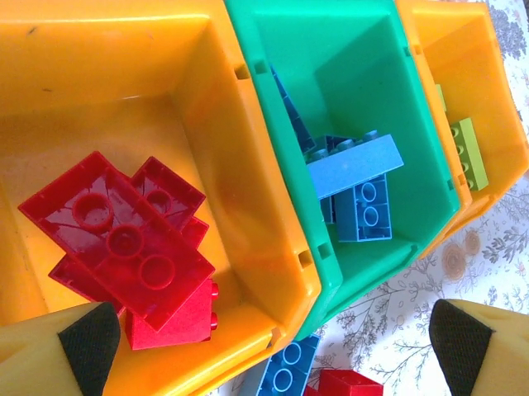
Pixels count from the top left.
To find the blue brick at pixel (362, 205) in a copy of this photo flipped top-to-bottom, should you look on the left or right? right
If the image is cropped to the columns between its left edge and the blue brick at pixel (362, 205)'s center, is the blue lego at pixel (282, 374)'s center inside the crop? yes
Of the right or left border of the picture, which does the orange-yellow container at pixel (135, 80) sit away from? right
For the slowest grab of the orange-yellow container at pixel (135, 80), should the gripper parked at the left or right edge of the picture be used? right
